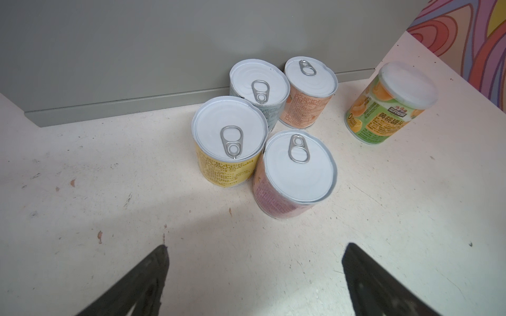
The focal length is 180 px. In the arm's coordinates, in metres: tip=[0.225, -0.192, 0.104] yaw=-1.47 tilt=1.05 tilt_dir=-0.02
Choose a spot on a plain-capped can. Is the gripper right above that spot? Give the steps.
Plain-capped can: pixel (259, 82)
Where the gripper would land: (233, 266)
Gap right in the image ≈ 0.013 m
Gap up in the image ≈ 0.176 m
Image right, in the arm's axes = (cos(yaw), sin(yaw)) = (cos(-1.47), sin(-1.47)) = (0.101, -0.995)
Image up, in the arm's axes = (-sin(yaw), cos(yaw)) = (0.995, 0.101)
Move = gap right × image right + gap up × image up = 0.013 × (0.101, -0.995) + 0.176 × (0.995, 0.101) = (0.176, 0.005) m
New position = tip + move = (0.225, -0.192) + (0.176, 0.005) = (0.401, -0.187) m
Length of the move = √(0.176² + 0.005²) = 0.176 m
Lined up (within 0.02 m)? 0.176 ≥ 0.02, so no
